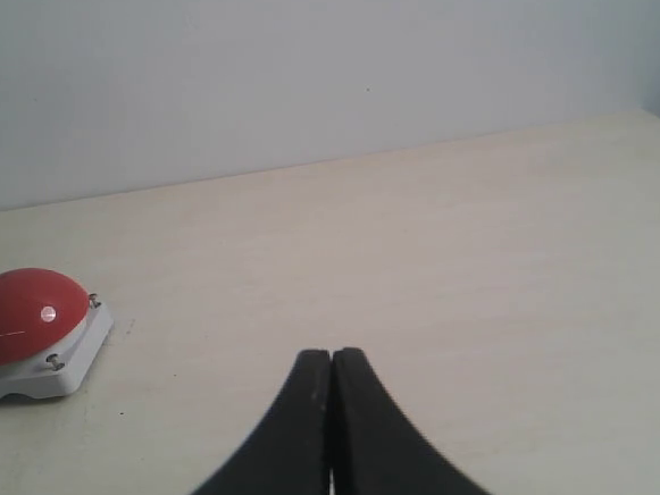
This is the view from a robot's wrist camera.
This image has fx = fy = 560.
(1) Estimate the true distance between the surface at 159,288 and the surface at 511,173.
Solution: 37.8 centimetres
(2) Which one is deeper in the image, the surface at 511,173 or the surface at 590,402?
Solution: the surface at 511,173
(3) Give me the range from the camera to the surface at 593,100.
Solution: 68.4 centimetres
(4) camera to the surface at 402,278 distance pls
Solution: 46.5 centimetres
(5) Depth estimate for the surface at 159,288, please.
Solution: 49.6 centimetres
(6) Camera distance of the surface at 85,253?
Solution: 56.4 centimetres
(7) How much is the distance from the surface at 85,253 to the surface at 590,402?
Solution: 46.6 centimetres
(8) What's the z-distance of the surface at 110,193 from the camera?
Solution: 68.4 centimetres
